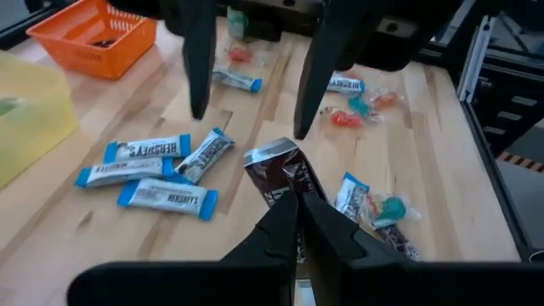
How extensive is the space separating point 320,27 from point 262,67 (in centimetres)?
35.5

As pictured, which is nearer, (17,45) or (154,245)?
(154,245)

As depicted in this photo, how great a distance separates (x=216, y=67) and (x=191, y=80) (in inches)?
14.26

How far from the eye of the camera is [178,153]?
313 millimetres

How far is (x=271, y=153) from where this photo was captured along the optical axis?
11.4 cm

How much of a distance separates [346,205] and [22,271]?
296 mm

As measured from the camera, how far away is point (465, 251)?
29.1 cm

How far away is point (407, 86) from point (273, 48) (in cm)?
25.2

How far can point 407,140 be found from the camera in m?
0.395

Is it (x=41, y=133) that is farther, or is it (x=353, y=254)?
(x=41, y=133)

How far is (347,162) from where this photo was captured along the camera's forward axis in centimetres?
35.2

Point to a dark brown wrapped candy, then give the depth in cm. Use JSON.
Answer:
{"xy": [276, 166], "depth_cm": 11.3}

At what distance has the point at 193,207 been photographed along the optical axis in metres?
0.273

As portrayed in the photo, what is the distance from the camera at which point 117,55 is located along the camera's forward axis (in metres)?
0.379

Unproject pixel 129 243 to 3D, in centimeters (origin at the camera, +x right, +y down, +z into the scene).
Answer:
(-13.3, 8.1, 25.2)

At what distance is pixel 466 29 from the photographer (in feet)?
1.633

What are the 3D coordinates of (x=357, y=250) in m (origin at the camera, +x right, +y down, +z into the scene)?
(0.019, 0.021, 0.062)

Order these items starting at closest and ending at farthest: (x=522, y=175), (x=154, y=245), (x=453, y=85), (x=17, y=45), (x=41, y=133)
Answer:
(x=154, y=245)
(x=41, y=133)
(x=17, y=45)
(x=453, y=85)
(x=522, y=175)
